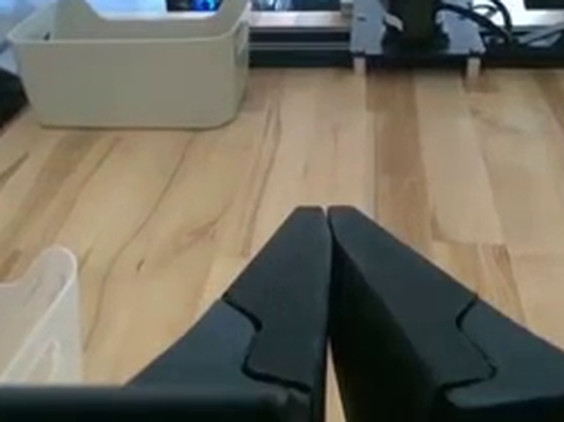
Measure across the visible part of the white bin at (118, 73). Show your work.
True size: about 19.0 cm
Opposite edges: (16, 62), (247, 62)
Size in the image = 247 - 16 = 231 px
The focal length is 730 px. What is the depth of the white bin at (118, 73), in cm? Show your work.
Depth = focal length * true size / size in the image = 730 * 19.0 / 231 = 60.0 cm
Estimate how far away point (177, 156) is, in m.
0.579
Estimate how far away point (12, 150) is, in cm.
60.5
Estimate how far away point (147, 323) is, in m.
0.403
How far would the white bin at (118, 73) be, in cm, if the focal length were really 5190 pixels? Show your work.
Depth = focal length * true size / size in the image = 5190 * 19.0 / 231 = 426.9 cm
